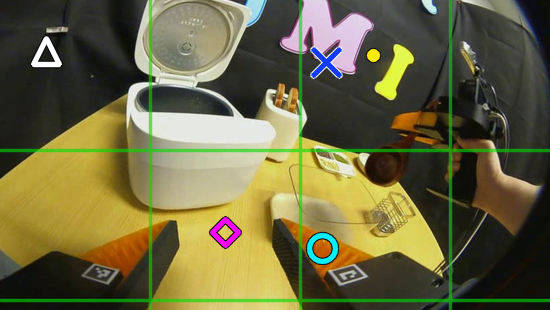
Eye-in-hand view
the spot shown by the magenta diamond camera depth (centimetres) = 35.4
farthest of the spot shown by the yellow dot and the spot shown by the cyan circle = spot shown by the yellow dot
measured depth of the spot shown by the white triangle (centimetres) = 35.1
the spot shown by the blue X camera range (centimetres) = 76.5
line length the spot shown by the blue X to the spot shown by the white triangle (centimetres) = 109.9
